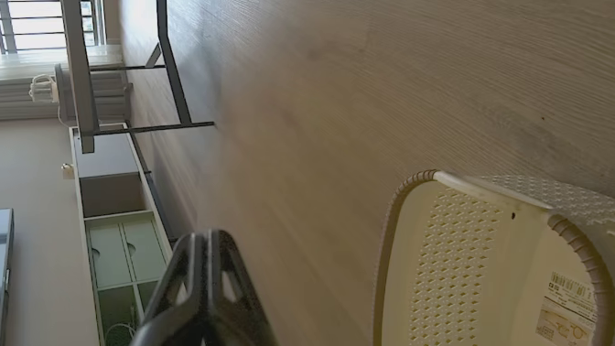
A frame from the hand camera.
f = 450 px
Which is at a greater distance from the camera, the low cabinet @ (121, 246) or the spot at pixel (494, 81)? The low cabinet @ (121, 246).
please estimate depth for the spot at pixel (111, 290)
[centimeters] 150.7 centimeters.
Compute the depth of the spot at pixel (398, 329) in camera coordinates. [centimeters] 55.1 centimeters.
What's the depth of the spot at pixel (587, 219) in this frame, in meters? 0.409 meters.
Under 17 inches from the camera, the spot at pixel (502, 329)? No.
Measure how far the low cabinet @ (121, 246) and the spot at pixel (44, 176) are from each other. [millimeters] 1338 millimeters.
